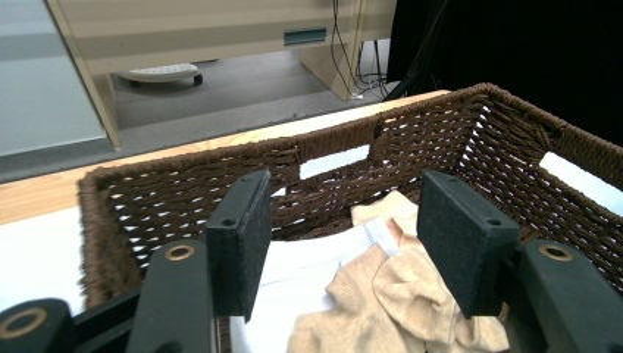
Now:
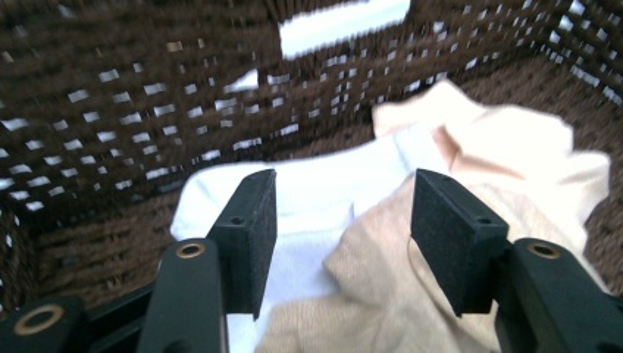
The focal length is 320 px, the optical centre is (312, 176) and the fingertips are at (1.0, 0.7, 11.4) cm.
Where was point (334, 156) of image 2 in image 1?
[327, 237]
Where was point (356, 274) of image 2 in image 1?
[343, 293]
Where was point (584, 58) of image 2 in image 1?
[479, 177]
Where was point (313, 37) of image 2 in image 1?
[317, 169]
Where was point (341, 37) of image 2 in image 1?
[331, 168]
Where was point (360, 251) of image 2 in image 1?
[345, 282]
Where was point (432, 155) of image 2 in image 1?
[387, 235]
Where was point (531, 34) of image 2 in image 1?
[447, 163]
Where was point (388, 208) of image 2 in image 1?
[360, 262]
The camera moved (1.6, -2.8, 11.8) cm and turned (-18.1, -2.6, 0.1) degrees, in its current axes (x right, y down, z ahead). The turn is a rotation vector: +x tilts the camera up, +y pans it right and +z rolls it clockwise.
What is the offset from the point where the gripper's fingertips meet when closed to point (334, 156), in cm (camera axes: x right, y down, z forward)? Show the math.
In image 1: (327, 237)
Lens distortion: small
Without the rotation = (327, 237) rotated by (18.1, 2.6, -0.1) degrees = (342, 135)
Shift in y = 135 - 156 = -21 px
Pixels from centre = 135 - 176 = -41 px
Depth = (focal length * move down - pixels from centre * move ahead) / shift = (320 * (-2.8) - (-41) * 11.8) / (-21) = (-896 - (-483.8)) / (-21) = -412.2 / (-21) = 19.6 cm
Right of the camera = (x - centre x) * depth / focal length = (334 - 312) * 19.6 / 320 = 1.3 cm
Down from the camera = (y - centre y) * depth / focal length = (156 - 176) * 19.6 / 320 = -1.2 cm
From the fingertips = (right, down, depth) - fingertips = (1.3, -1.2, 19.6) - (1.0, 0.7, 11.4) = (0.3, -1.9, 8.2) cm
Between the fingers? no
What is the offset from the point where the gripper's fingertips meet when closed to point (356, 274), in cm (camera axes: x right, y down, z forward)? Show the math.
In image 1: (343, 293)
Lens distortion: small
Without the rotation = (343, 293) rotated by (18.1, 2.6, -0.1) degrees = (356, 187)
Shift in y = 187 - 274 = -87 px
Pixels from centre = 187 - 176 = 11 px
Depth = (focal length * move down - pixels from centre * move ahead) / shift = (320 * (-2.8) - 11 * 11.8) / (-87) = (-896 - 129.8) / (-87) = -1025.8 / (-87) = 11.8 cm
Right of the camera = (x - centre x) * depth / focal length = (356 - 312) * 11.8 / 320 = 1.6 cm
Down from the camera = (y - centre y) * depth / focal length = (274 - 176) * 11.8 / 320 = 3.6 cm
From the fingertips = (right, down, depth) - fingertips = (1.6, 3.6, 11.8) - (1.0, 0.7, 11.4) = (0.6, 2.9, 0.4) cm
Between the fingers? no
